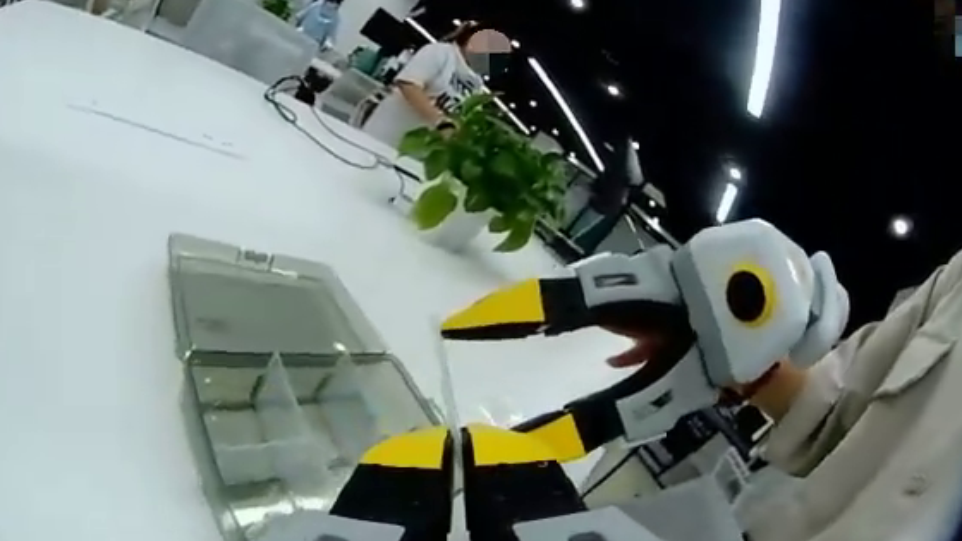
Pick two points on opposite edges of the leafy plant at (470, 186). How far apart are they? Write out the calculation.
Actual size ~ 27.6 cm
Endpoints: (414, 219), (536, 149)
Size in pixels = sqrt((536 - 414)**2 + (219 - 149)**2) = 141 px
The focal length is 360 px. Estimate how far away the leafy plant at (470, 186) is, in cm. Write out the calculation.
Distance from the camera = focal length * actual size / size in pixels = 360 * 27.6 / 141 = 70.5 cm
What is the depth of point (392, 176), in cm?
96.0
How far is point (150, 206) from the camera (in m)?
0.243
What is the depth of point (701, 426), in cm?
222.1
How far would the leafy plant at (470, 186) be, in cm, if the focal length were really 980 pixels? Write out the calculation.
Distance from the camera = focal length * actual size / size in pixels = 980 * 27.6 / 141 = 191.8 cm
